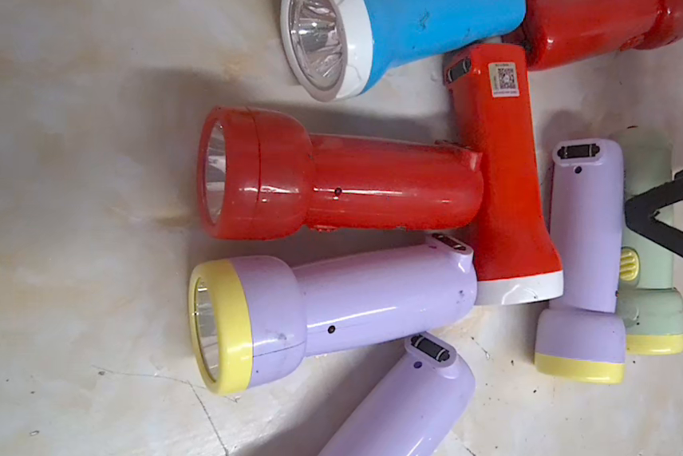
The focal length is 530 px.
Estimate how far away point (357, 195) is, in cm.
20.9
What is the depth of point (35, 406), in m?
0.188
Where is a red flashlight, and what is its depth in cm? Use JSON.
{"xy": [282, 178], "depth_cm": 18.6}
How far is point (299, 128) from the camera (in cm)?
19.5
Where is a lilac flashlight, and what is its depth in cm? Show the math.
Location: (580, 331)
Edges: (578, 380), (591, 139)
Size in the image = √((591 − 578)² + (380 − 139)²) = 241 px
Real size ≈ 11.8 cm
Distance from the camera = focal length × real size / size in the image = 530 × 11.8 / 241 = 26.0 cm
